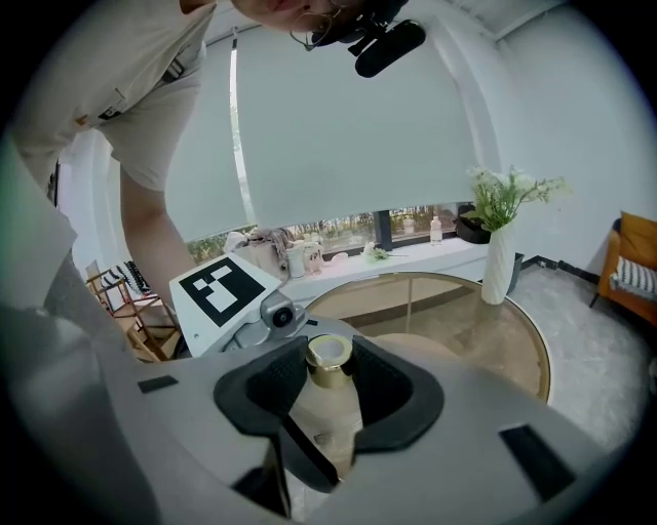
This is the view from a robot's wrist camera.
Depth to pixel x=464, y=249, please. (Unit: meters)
0.863 meters.
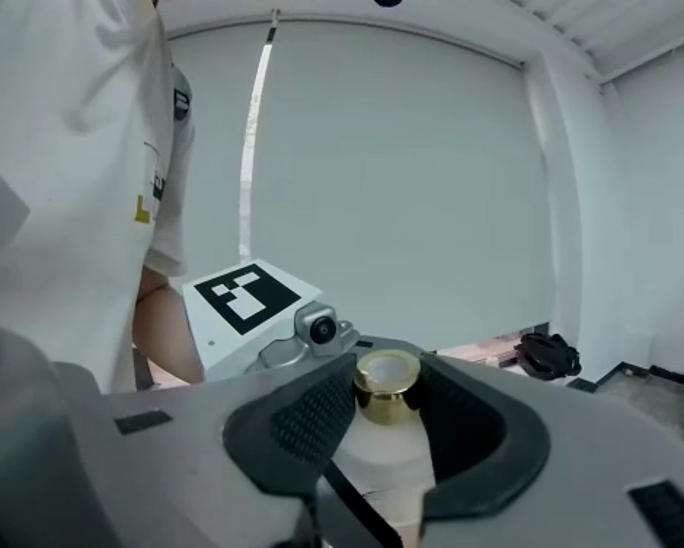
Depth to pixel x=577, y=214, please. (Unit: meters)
0.807 meters.
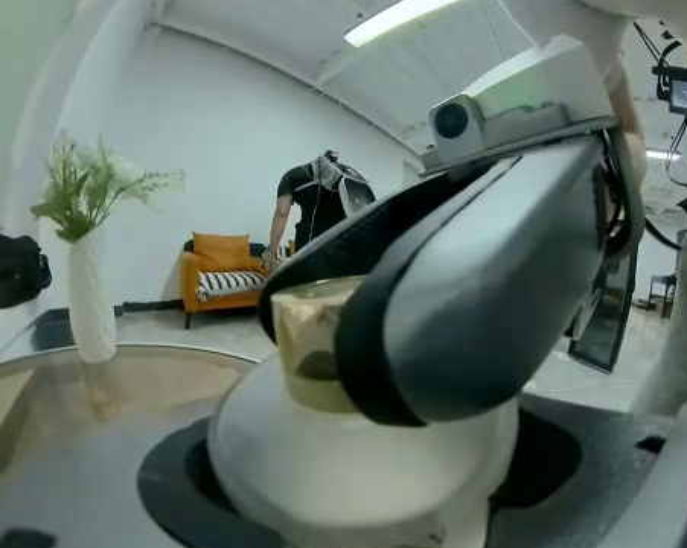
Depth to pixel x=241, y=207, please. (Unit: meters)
2.288 meters.
